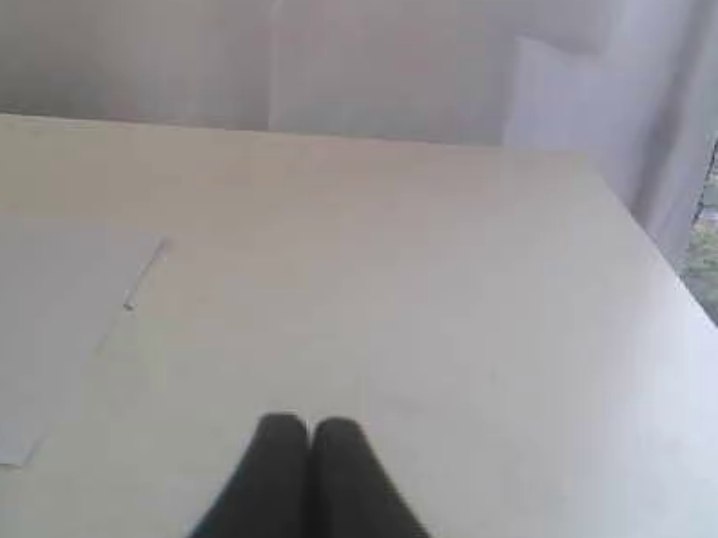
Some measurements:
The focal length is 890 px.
When point (194, 524) and point (677, 383) are compared by distance to the camera, the closer is point (194, 524).
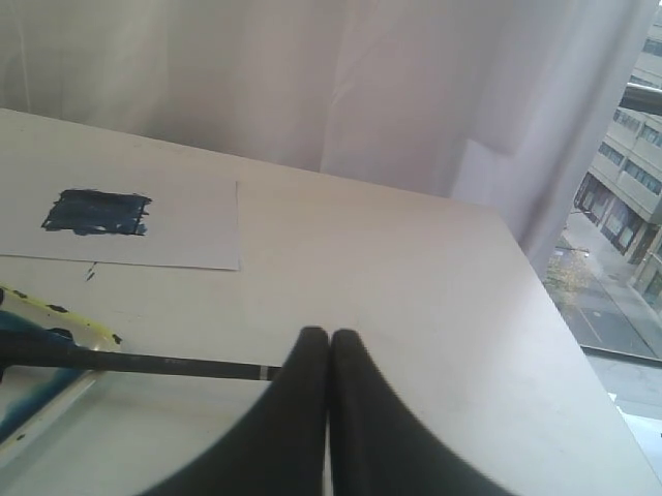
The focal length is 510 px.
When point (53, 319) and point (250, 177) are compared by distance to the camera, the closer is point (53, 319).
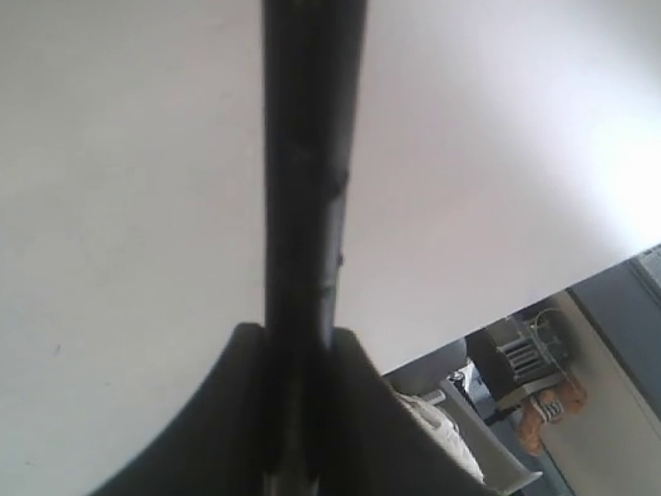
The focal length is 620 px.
When point (74, 258) and point (544, 161) are compared by distance to the camera, the closer is point (74, 258).
